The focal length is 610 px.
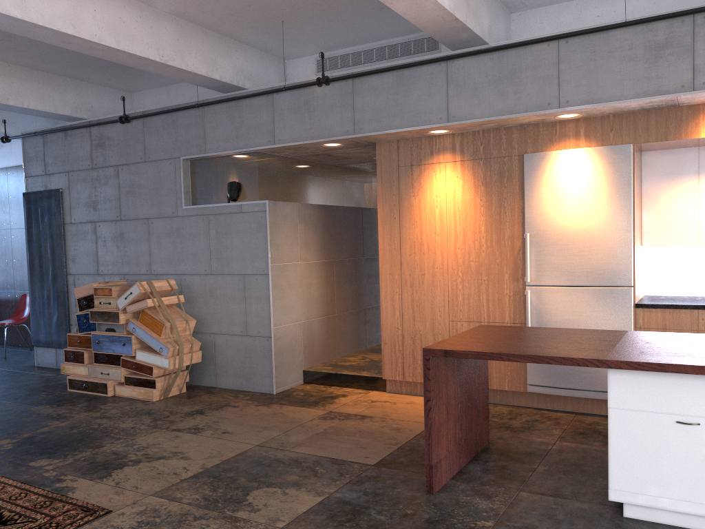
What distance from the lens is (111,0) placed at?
5.46 meters

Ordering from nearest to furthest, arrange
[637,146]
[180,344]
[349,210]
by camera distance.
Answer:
[637,146] < [180,344] < [349,210]

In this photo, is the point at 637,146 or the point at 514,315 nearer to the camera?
the point at 637,146

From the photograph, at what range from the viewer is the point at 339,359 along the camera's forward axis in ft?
25.6

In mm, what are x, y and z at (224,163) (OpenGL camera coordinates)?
(-1788, 1322, -7056)

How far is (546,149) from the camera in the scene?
567cm

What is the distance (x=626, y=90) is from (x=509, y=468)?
3081 millimetres

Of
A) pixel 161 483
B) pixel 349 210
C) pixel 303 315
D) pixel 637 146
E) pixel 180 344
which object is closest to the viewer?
pixel 161 483

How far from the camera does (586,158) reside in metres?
5.44

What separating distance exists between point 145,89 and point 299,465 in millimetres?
6614

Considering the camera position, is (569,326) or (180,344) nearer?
(569,326)

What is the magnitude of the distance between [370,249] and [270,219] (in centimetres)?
223

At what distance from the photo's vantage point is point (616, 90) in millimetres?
4895

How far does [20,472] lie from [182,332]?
248 cm

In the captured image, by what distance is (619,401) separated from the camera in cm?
350

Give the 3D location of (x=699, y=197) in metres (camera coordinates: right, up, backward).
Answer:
(2.93, 0.74, -5.58)

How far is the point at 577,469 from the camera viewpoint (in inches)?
170

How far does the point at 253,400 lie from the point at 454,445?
2.92 m

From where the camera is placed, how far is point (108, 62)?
7530 mm

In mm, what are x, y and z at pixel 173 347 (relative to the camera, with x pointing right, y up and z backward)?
(-2193, -746, -6536)

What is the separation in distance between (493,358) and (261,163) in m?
4.15

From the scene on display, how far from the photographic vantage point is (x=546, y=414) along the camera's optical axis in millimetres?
5702

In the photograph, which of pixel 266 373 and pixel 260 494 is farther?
pixel 266 373
